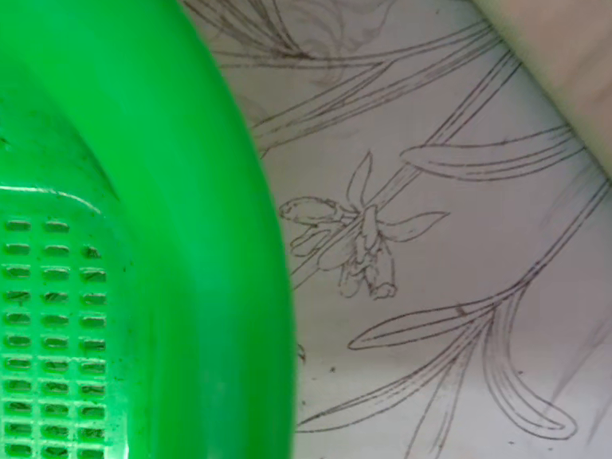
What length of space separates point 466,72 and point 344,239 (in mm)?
53

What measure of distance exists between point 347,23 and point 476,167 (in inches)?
2.06

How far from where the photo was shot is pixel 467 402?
0.17 metres

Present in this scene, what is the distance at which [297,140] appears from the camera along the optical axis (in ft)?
0.53

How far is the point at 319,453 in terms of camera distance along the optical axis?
0.17 metres

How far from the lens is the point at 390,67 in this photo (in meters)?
0.16

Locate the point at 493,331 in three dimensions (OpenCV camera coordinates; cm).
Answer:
(5.3, 2.9, 16.9)

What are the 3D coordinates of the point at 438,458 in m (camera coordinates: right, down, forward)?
(0.040, 0.066, 0.168)

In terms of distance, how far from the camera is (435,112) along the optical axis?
165mm

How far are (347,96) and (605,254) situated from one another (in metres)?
0.08

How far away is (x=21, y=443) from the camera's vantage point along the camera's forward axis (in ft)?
0.50

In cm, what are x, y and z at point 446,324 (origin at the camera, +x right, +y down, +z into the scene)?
(4.0, 2.7, 16.7)

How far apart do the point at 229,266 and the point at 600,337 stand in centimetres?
14.5

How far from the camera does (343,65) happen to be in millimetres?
162

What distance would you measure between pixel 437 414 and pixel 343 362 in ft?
0.10

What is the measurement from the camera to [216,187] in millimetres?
62

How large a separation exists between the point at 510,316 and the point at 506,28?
7.3cm

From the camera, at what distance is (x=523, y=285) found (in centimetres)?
16.9
